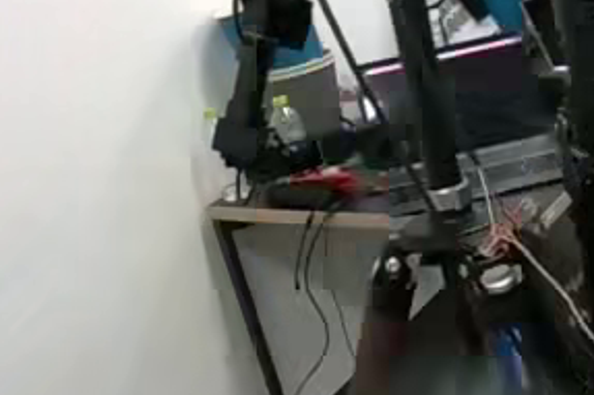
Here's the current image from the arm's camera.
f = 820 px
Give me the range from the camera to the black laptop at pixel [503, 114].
67.6 inches.
